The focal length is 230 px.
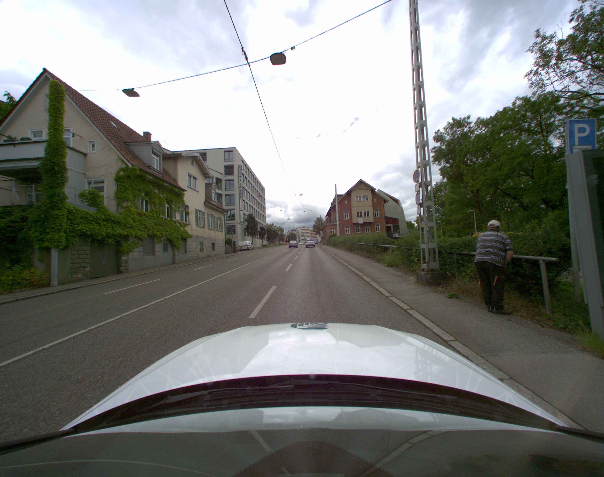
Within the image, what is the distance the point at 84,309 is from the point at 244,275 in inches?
199

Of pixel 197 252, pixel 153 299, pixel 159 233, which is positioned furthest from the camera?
pixel 197 252

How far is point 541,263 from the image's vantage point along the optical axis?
4362mm

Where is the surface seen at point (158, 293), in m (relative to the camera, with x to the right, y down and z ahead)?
(-4.64, 1.74, 7.08)

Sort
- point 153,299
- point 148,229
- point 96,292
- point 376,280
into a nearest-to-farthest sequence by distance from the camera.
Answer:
point 153,299 → point 376,280 → point 96,292 → point 148,229

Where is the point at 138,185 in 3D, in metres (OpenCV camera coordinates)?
(-11.72, -3.60, 15.81)

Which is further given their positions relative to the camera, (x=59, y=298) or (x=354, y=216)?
(x=354, y=216)

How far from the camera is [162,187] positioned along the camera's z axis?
18422 millimetres

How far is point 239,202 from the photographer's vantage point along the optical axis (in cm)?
5282

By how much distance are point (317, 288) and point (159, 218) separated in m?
16.5

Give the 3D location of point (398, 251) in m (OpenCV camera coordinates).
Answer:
(4.06, 0.62, 9.97)

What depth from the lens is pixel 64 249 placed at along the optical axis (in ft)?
35.3

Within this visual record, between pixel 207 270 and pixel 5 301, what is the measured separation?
6.91 metres

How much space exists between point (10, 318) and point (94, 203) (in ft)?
31.1

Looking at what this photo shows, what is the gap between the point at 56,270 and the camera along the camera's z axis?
10.4 meters

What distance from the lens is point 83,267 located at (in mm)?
11670

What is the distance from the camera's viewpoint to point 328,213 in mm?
59386

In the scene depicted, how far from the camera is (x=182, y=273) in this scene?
1219 cm

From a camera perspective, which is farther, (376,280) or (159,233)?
(159,233)

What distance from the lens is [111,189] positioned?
1471 cm

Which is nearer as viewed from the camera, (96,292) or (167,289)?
(167,289)

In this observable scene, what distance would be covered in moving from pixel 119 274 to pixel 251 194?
53.7 m

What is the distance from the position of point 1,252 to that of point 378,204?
5106 centimetres
